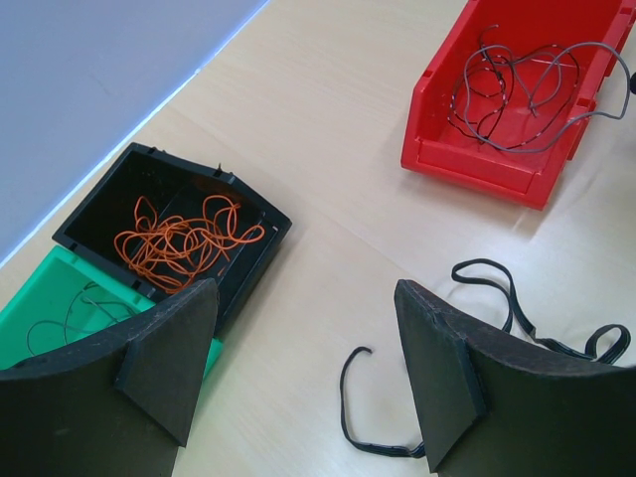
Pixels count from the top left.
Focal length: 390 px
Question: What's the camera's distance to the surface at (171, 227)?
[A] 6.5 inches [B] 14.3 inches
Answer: B

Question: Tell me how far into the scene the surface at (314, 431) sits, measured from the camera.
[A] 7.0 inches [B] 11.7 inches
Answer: B

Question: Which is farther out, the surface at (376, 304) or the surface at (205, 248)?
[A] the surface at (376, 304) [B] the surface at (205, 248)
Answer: B

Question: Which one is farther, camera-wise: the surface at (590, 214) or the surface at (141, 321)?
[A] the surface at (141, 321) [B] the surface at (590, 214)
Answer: B

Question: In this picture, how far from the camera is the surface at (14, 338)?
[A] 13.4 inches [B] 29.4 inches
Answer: A

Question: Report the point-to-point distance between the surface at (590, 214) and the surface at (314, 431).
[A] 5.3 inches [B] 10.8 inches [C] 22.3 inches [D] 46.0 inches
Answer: B

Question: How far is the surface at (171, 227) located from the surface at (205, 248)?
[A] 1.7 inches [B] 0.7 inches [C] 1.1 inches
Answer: A

